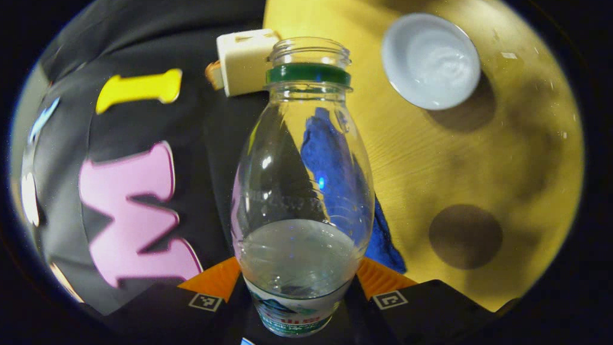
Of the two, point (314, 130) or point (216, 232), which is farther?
point (216, 232)

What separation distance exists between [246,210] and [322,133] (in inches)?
1.83

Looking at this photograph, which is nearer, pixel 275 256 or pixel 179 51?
pixel 275 256

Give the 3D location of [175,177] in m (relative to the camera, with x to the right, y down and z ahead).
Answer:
(-0.264, 0.014, 0.319)

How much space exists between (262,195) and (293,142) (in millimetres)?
26

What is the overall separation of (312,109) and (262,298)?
0.344 ft

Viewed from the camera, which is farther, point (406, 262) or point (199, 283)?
point (406, 262)

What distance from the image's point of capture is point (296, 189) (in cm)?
6.9

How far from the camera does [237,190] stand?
0.08m

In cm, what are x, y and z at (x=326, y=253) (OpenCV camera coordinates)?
(0.9, 3.8, 7.3)

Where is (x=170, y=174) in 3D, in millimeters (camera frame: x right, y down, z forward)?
(-274, 8, 315)

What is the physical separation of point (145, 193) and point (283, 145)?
0.39m

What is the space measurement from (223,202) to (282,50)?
33.8cm

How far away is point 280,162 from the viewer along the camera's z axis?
6.9 cm

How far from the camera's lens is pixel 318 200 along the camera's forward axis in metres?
0.07

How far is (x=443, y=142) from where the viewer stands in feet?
0.54

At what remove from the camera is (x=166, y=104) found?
1.199 ft

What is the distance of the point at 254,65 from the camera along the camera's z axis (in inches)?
15.10

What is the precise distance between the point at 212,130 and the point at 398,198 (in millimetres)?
405

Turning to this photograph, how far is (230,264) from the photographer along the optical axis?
4.04 inches

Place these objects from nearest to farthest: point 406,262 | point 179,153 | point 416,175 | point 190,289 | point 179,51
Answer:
point 190,289
point 416,175
point 406,262
point 179,153
point 179,51

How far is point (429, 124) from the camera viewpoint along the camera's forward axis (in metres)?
0.17

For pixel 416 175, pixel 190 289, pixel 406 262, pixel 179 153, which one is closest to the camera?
pixel 190 289
